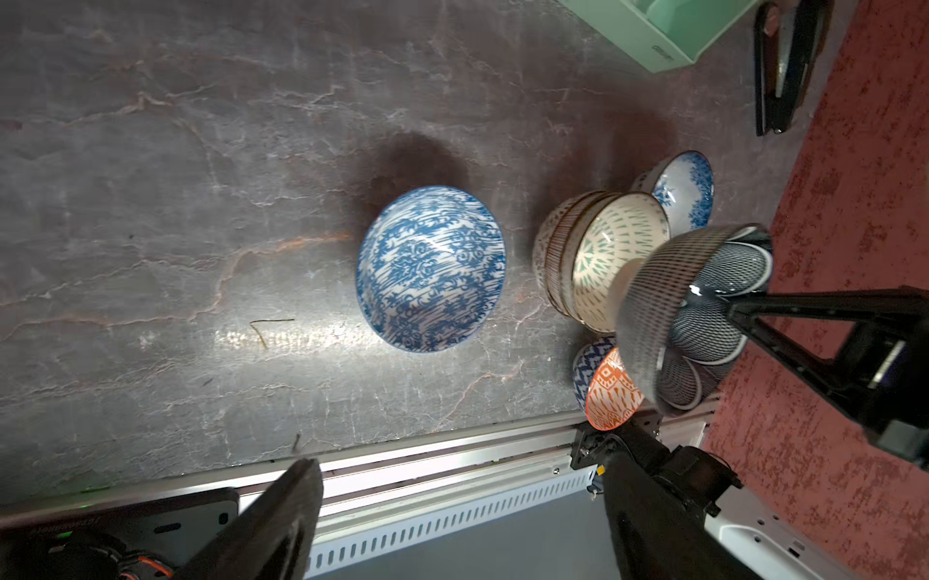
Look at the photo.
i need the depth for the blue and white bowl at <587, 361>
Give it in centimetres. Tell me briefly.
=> Roughly 37.9 cm.
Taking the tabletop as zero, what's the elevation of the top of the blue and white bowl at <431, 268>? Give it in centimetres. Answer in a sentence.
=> Its top is 5.0 cm up.
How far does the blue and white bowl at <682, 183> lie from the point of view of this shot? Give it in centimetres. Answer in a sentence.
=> Its depth is about 37.9 cm.
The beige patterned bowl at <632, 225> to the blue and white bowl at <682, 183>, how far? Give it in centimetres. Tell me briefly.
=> 13.5 cm or so.
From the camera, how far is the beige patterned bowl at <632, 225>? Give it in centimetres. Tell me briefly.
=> Roughly 30.6 cm from the viewpoint.
